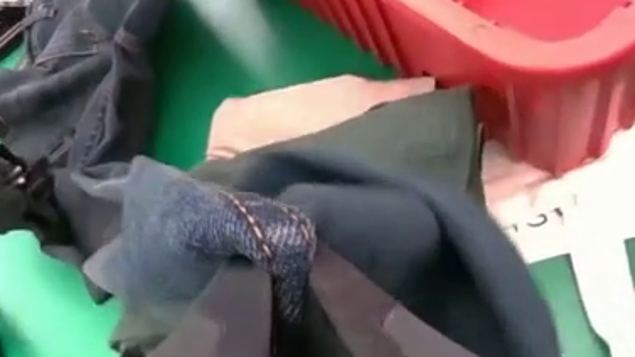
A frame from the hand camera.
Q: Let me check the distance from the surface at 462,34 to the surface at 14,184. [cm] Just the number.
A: 42.4
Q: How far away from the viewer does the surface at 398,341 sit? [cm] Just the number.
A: 6.6
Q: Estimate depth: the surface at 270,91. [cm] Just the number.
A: 54.7
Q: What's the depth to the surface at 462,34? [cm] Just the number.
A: 32.2
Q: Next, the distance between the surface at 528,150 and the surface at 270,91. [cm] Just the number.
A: 23.9
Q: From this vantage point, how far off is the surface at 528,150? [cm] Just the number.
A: 44.5
